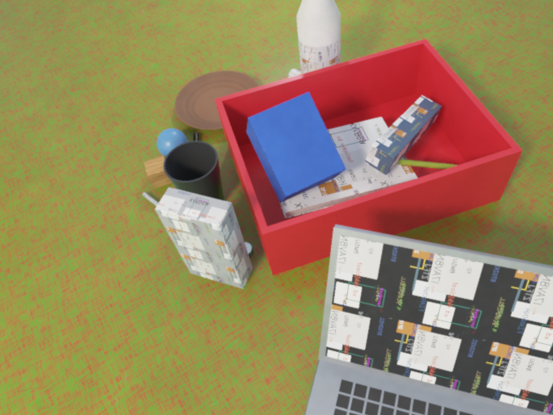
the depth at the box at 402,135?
740 millimeters

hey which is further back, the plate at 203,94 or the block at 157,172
the plate

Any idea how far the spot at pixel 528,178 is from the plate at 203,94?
656 millimeters

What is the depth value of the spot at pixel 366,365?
616 millimeters

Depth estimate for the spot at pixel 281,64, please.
1048 millimeters

